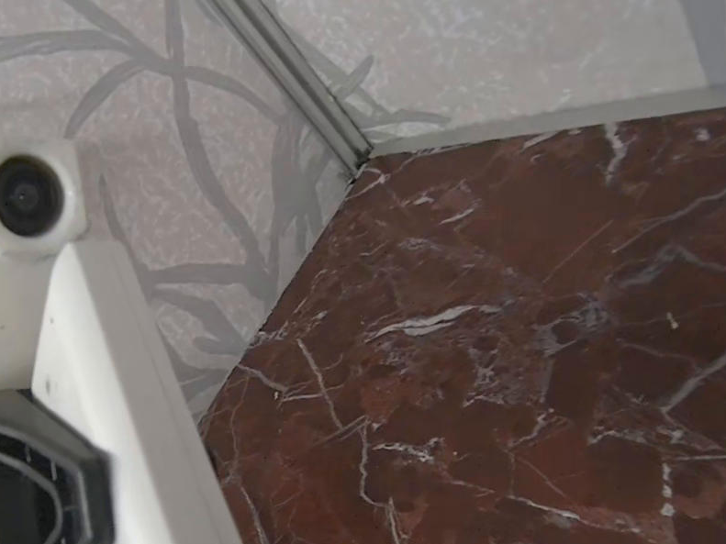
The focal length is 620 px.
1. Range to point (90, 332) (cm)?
Point (90, 332) sits about 11.6 centimetres away.
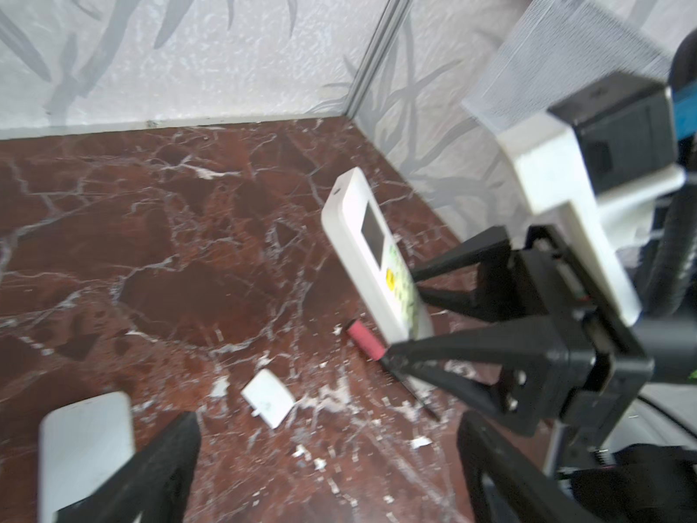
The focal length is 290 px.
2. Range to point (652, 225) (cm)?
Point (652, 225) sits about 13.3 centimetres away.
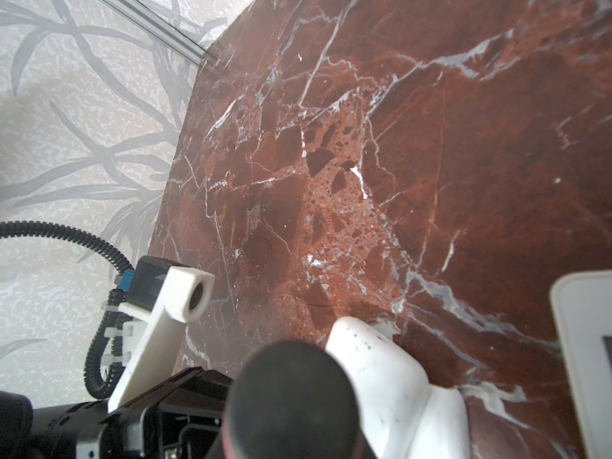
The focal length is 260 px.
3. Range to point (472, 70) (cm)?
Point (472, 70) sits about 14.5 centimetres away.
